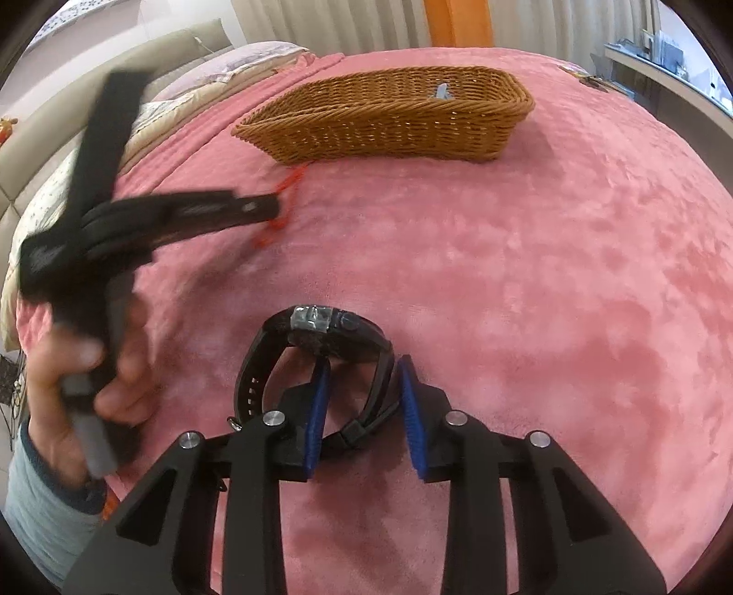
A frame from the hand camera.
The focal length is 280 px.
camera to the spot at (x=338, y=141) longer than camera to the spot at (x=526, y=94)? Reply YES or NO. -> YES
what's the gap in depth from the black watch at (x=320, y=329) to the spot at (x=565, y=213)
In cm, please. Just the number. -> 5.0
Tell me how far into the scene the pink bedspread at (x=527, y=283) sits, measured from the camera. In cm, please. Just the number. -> 12.8
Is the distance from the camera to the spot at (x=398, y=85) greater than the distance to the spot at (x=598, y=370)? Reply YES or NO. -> YES
